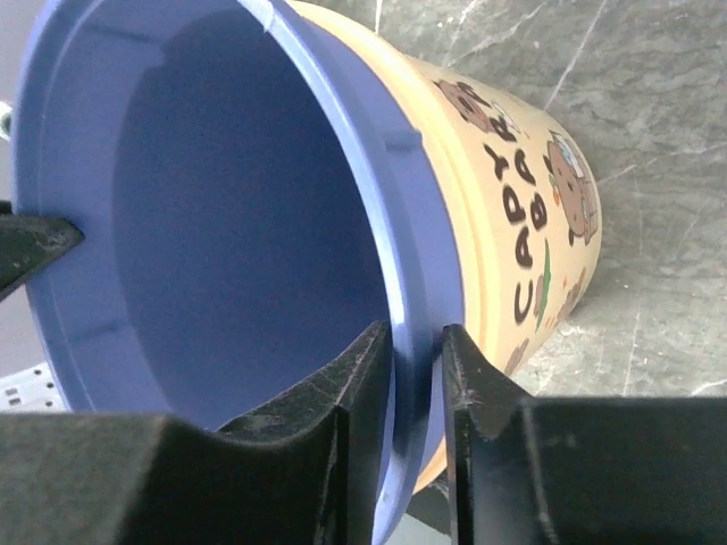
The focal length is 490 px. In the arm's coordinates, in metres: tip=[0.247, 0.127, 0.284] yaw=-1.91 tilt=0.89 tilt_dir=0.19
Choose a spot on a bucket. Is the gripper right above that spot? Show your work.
Bucket: at (308, 187)
Going straight down, the gripper lands at: (619, 255)
Gap right in the image ≈ -0.156 m
Gap up in the image ≈ 0.050 m
Image right, in the arm's axes = (cos(yaw), sin(yaw)) = (cos(-1.91), sin(-1.91)) = (-0.333, -0.943)
Image up, in the arm's axes = (-sin(yaw), cos(yaw)) = (0.943, -0.333)
Move = gap right * image right + gap up * image up = -0.156 * (-0.333, -0.943) + 0.050 * (0.943, -0.333) = (0.099, 0.130) m
New position = tip + move = (0.247, 0.127) + (0.099, 0.130) = (0.346, 0.257) m
Distance to move = sqrt(0.099^2 + 0.130^2) = 0.163 m
Lined up (within 0.02 m)? 0.163 >= 0.02, so no
